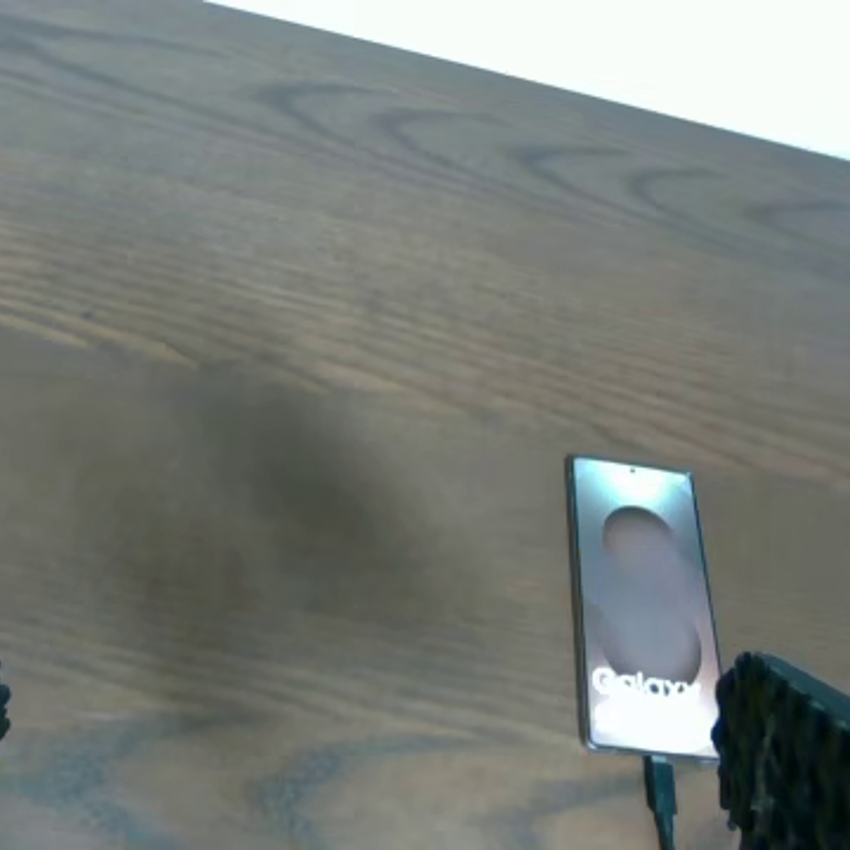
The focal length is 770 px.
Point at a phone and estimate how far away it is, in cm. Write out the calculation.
Location: (645, 624)
Opposite edges: (637, 467), (653, 752)
Span in the image = sqrt((653 - 637)^2 + (752 - 467)^2) = 285 px
Real span: about 15.6 cm
Depth = focal length * real span / span in the image = 770 * 15.6 / 285 = 42.1 cm
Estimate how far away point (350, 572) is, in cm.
39.1
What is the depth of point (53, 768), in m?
0.320
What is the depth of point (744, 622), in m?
0.424
